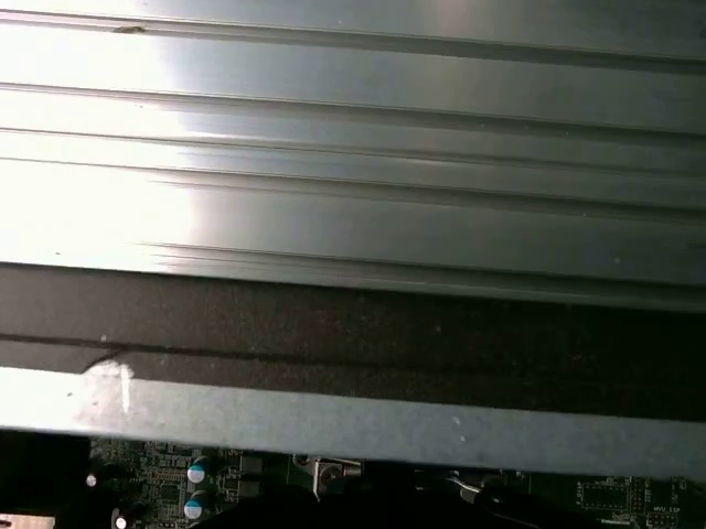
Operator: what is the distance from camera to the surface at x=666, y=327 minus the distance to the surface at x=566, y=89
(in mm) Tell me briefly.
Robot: I'd say -174 mm.
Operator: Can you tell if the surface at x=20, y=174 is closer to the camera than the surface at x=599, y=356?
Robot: no
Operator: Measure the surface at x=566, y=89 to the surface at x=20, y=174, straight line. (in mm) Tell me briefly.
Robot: Roughly 291 mm.
